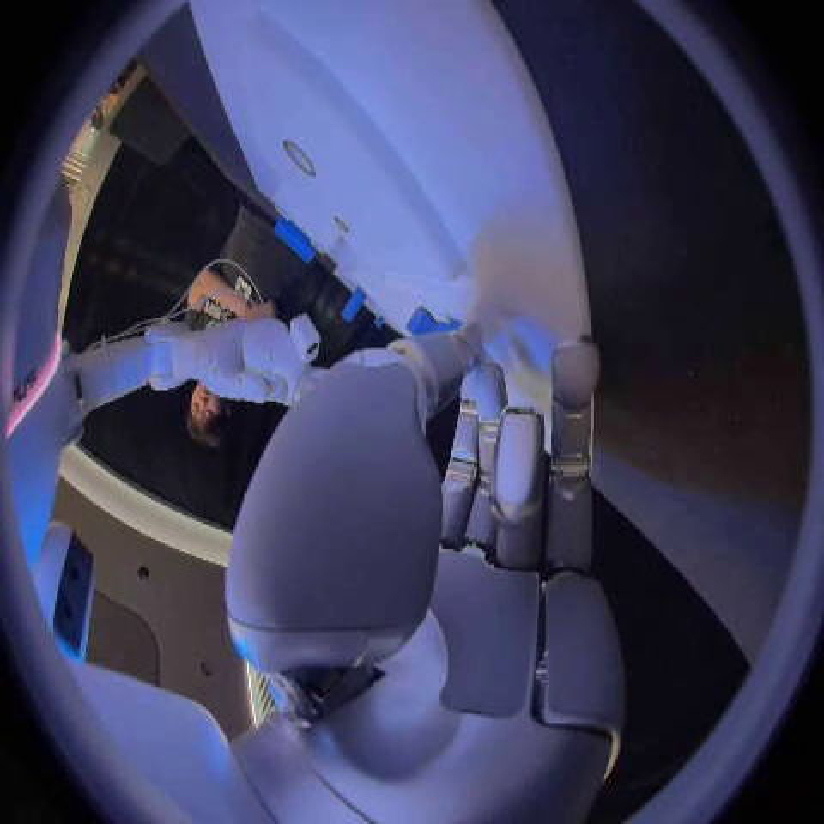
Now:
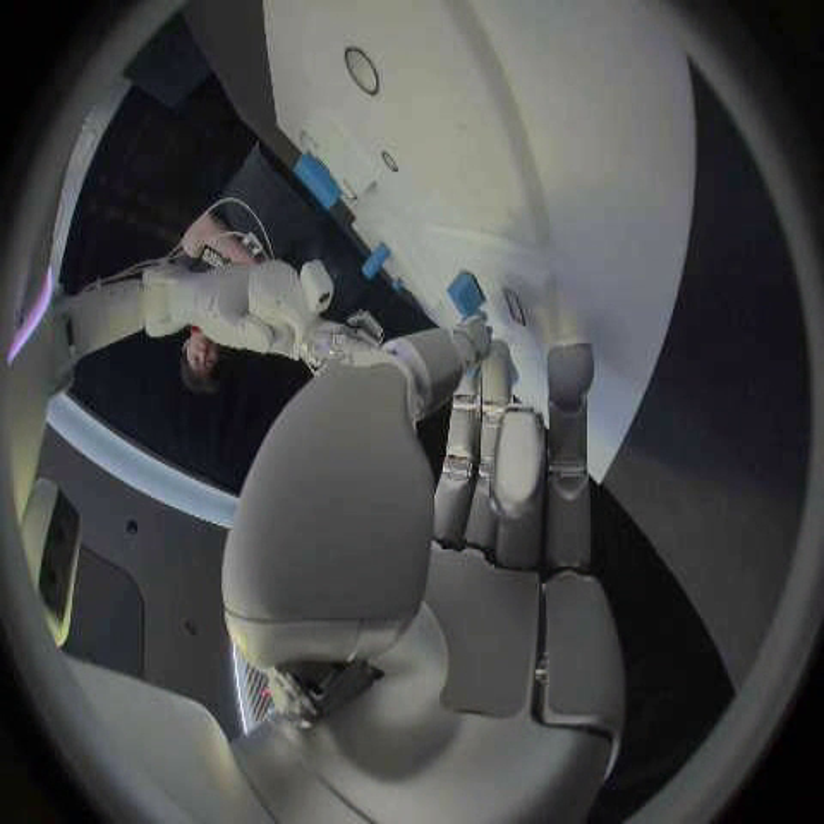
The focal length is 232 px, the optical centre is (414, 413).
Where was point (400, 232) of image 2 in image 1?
[369, 278]
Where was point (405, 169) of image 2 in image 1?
[355, 230]
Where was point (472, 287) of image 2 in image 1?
[427, 320]
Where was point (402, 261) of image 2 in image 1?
[376, 301]
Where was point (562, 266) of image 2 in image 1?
[487, 292]
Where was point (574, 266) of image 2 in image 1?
[496, 290]
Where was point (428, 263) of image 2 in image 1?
[396, 302]
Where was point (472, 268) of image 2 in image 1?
[427, 304]
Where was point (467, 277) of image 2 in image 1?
[422, 312]
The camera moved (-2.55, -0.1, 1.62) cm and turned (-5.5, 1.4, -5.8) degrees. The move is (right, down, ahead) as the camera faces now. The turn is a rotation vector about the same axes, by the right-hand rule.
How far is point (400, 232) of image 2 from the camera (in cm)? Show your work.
Same point in image 1: (369, 278)
Lens distortion: too large to triangulate
Depth by eye ≈ 18.7 cm
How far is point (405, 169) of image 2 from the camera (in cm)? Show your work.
Same point in image 1: (355, 230)
Lens distortion: too large to triangulate
Depth by eye ≈ 9.9 cm
